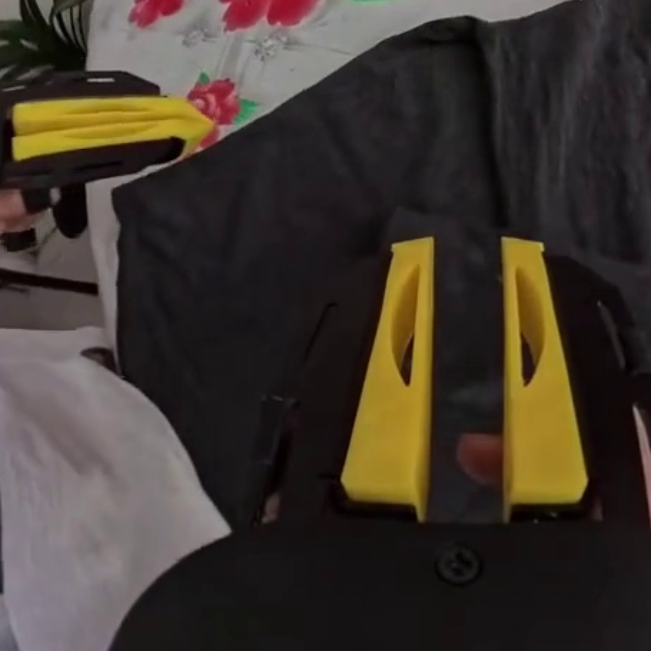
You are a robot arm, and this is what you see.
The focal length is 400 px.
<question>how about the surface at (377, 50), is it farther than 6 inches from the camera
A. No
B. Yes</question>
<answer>B. Yes</answer>
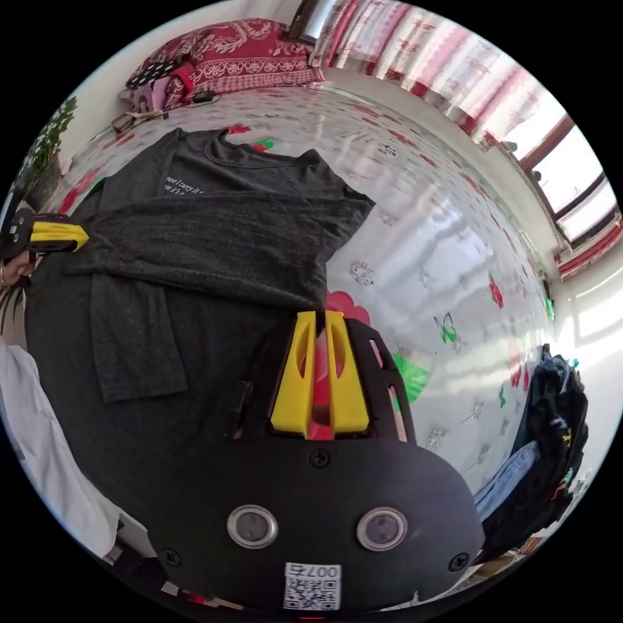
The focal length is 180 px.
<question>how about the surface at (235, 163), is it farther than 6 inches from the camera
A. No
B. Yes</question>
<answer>B. Yes</answer>
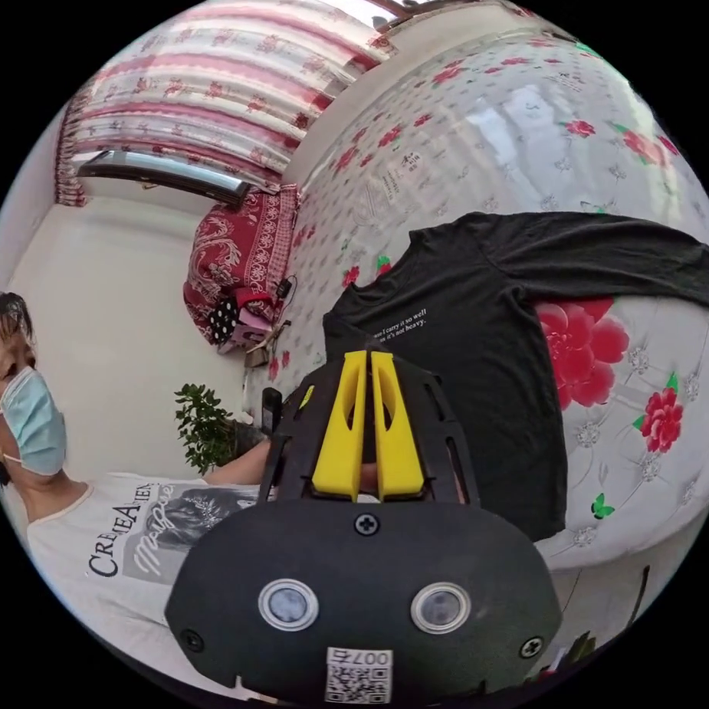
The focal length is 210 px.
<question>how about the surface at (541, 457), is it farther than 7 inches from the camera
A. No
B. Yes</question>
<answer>B. Yes</answer>
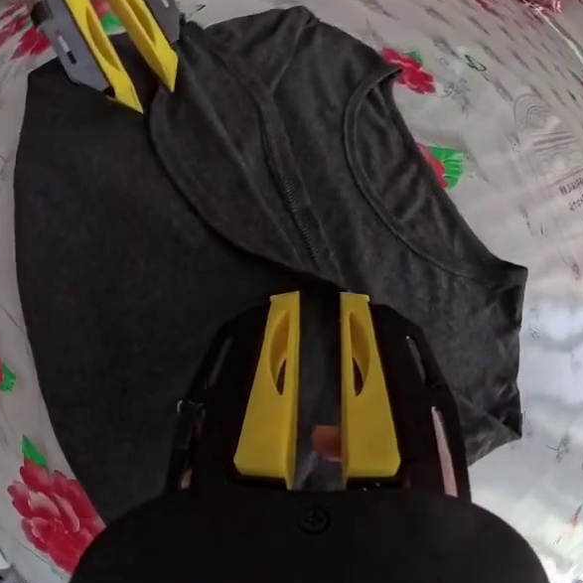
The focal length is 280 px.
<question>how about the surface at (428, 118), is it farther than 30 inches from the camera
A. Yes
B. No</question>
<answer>B. No</answer>
